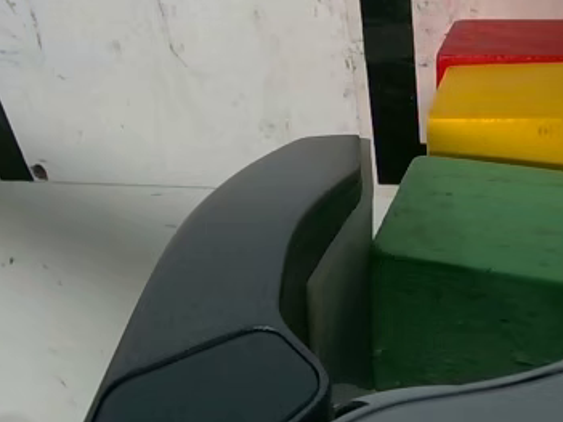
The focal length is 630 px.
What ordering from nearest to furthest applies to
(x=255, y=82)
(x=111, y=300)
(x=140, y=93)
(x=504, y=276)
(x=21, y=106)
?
(x=504, y=276), (x=255, y=82), (x=140, y=93), (x=21, y=106), (x=111, y=300)

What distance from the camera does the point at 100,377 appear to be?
0.379 meters

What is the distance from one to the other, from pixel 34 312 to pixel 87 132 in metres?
0.133

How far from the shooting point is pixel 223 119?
25.9 cm

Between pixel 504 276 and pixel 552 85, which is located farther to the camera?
pixel 552 85

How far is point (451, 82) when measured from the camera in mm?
159

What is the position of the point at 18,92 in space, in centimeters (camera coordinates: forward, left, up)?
(28.9, 11.4, 5.2)

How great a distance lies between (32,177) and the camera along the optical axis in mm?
313

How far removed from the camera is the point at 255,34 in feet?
0.774

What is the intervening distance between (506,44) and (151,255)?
200mm

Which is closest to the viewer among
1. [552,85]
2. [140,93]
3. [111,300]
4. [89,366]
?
[552,85]

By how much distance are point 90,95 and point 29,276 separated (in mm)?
127

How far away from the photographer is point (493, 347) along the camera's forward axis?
108 mm

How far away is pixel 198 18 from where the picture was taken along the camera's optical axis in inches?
9.48

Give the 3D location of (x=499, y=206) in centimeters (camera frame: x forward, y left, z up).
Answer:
(11.8, -4.2, 0.1)

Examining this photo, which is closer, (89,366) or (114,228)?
(114,228)

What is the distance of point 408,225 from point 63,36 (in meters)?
0.200

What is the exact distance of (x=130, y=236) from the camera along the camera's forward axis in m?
0.312

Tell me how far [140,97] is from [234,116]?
42mm

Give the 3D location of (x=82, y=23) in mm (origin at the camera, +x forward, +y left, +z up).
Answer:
(259, 78, 75)

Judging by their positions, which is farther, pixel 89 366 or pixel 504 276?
pixel 89 366

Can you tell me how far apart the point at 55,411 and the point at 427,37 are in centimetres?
33.5

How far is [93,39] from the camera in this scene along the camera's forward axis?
0.858ft
